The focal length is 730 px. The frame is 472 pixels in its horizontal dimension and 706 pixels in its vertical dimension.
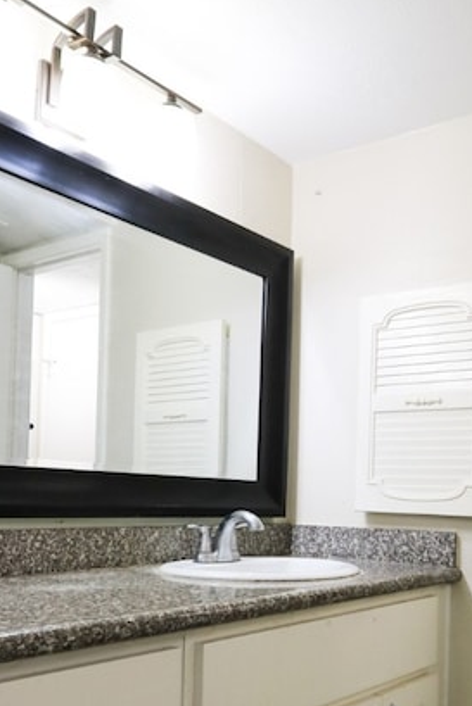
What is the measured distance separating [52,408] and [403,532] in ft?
3.05

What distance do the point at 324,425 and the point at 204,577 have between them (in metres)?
0.76

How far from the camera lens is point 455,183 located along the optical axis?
1.94 meters

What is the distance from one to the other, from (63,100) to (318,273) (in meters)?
0.82

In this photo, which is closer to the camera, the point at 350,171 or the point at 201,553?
the point at 201,553

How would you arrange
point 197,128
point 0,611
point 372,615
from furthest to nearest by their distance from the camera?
1. point 197,128
2. point 372,615
3. point 0,611

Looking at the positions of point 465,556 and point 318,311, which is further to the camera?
point 318,311

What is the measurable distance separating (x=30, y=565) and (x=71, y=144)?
2.88ft

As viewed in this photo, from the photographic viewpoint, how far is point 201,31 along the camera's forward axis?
1713mm

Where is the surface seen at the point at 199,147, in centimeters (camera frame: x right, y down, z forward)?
(-8, -50, 199)

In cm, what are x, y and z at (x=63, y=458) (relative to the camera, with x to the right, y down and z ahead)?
(-36, 23, 156)

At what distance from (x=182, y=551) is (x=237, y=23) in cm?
117

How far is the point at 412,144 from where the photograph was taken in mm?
2044

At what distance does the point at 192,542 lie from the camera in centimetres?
178

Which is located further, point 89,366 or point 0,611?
point 89,366

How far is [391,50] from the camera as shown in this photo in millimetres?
1723

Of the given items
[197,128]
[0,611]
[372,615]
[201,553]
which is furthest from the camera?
[197,128]

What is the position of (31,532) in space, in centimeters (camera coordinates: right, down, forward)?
(-41, 37, 146)

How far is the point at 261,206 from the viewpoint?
7.07 feet

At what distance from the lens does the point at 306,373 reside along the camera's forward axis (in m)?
2.12

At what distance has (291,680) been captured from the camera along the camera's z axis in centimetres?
120

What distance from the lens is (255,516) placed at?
1794 millimetres

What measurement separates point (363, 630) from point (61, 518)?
0.68 metres
